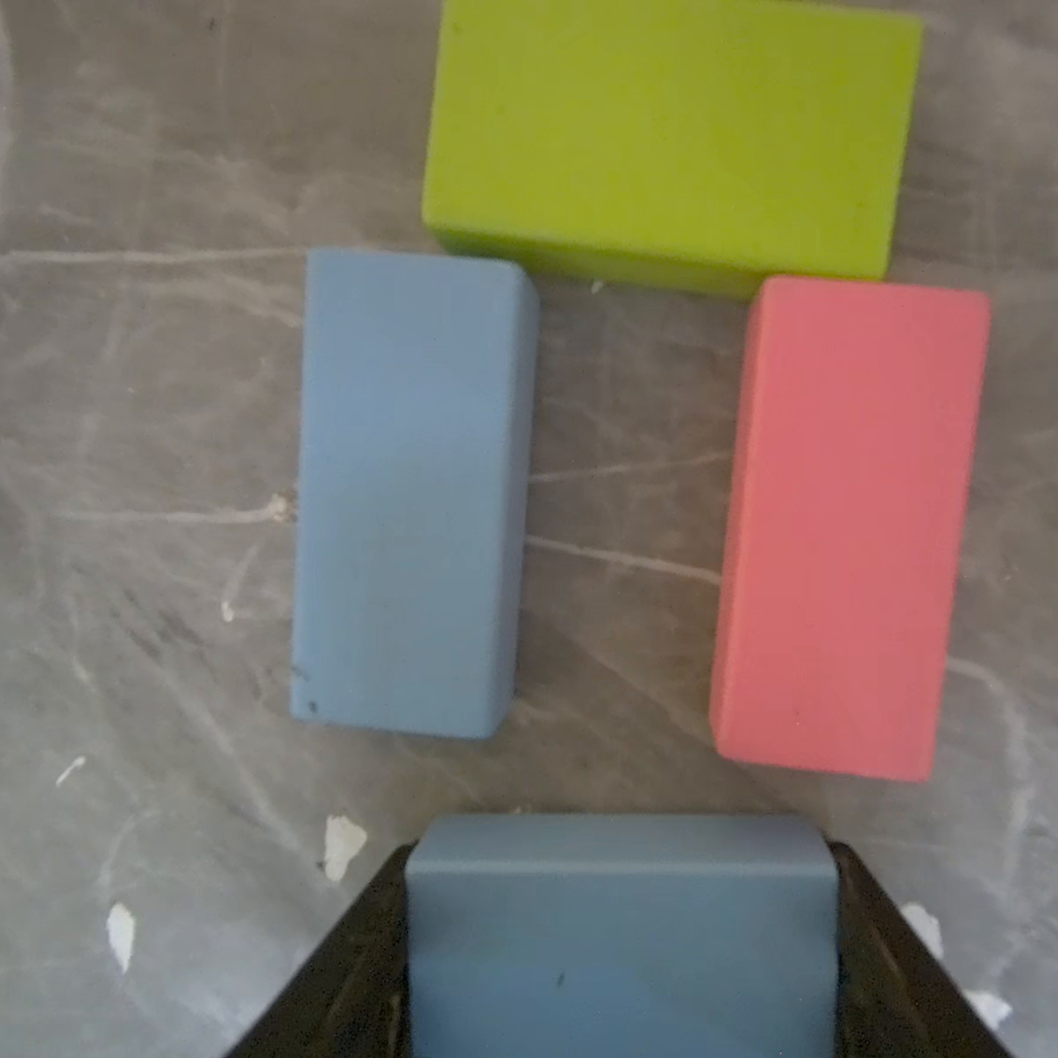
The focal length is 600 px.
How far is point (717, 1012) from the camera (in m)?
0.075
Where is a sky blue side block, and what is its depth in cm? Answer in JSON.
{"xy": [418, 327], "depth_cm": 7.5}
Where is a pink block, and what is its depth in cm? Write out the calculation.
Position in the image: (862, 375)
Edge pixels: (730, 511), (958, 538)
Span in pixels = √((958 − 730)² + (538 − 511)²) = 230 px
Actual span ≈ 2.8 cm
Depth = focal length × actual span / span in pixels = 600 × 2.8 / 230 = 7.3 cm
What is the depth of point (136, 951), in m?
0.097
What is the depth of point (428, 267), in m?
0.074
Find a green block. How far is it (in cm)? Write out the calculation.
Position in the image: (661, 142)
Edge pixels: (433, 111), (902, 163)
Span in pixels = √((902 − 433)² + (163 − 111)²) = 472 px
Actual span ≈ 5.6 cm
Depth = focal length × actual span / span in pixels = 600 × 5.6 / 472 = 7.1 cm
